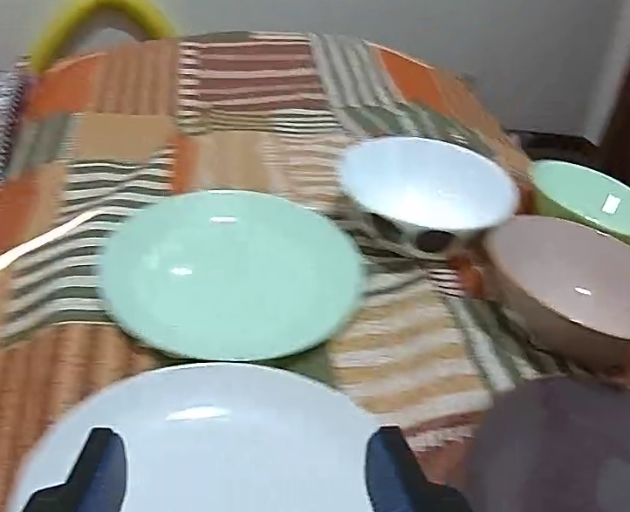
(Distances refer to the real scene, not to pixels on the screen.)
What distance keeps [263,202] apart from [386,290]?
0.421 ft

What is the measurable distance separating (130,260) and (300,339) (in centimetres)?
14.1

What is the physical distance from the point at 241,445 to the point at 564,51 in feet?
7.500

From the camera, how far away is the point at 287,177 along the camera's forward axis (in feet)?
1.646

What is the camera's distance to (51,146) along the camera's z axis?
57.1 cm

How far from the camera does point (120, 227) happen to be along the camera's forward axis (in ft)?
1.268

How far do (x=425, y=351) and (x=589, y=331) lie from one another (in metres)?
0.103

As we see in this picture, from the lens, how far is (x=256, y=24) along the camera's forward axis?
151.7 centimetres

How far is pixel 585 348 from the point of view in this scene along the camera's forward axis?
29.7 centimetres

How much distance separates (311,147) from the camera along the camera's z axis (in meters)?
0.560

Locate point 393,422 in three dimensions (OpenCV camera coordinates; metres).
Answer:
(0.044, 0.091, 0.284)

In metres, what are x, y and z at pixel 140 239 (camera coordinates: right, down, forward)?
(-0.131, -0.014, 0.389)

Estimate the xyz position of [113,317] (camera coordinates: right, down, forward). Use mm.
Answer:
(-131, 39, 333)

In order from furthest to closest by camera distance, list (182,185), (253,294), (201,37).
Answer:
(201,37) → (182,185) → (253,294)

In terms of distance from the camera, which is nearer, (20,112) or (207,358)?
(207,358)

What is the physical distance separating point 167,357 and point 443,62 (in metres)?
1.804

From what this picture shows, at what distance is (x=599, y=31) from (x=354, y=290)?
7.551 feet

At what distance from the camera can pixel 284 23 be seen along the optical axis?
5.072ft

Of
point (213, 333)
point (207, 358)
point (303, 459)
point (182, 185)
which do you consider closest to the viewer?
point (303, 459)

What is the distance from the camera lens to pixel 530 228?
392 millimetres

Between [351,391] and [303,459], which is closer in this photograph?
[303,459]

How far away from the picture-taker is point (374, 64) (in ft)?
2.625

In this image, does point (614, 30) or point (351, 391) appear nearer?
point (351, 391)
